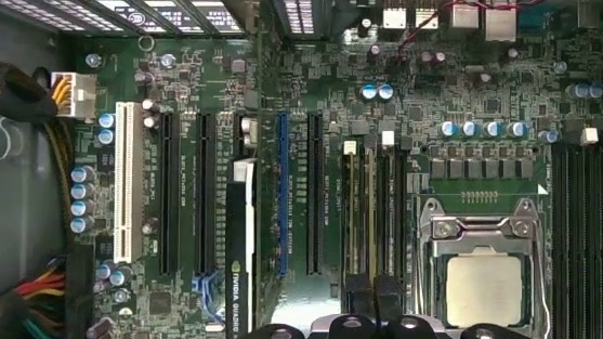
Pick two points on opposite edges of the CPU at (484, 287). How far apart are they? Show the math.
Physical size: about 4.4 cm
Edges: (446, 287), (522, 287)
Size in the image = 522 - 446 = 76 px
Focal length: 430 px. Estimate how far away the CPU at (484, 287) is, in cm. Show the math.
Distance = focal length * physical size / size in the image = 430 * 4.4 / 76 = 24.9 cm
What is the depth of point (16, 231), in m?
0.204
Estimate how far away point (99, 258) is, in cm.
23.3
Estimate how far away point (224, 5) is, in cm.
18.1
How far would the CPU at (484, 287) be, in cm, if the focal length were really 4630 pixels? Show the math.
Distance = focal length * physical size / size in the image = 4630 * 4.4 / 76 = 268.1 cm
